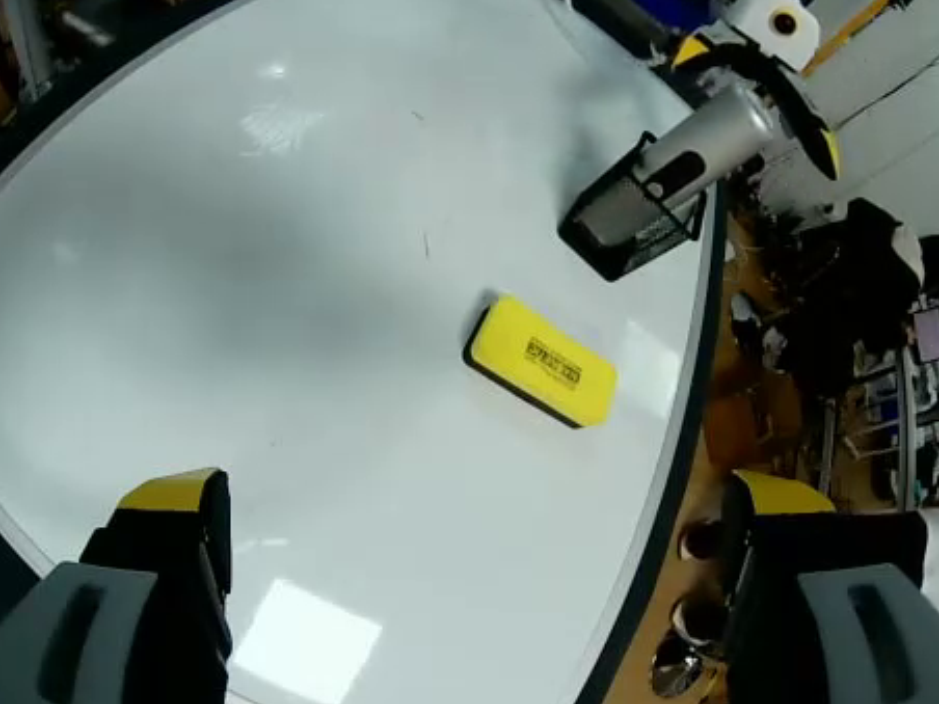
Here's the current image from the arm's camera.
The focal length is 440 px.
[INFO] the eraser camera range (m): 0.288
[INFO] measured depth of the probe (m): 0.259
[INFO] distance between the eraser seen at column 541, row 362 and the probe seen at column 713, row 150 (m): 0.190
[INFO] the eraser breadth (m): 0.054
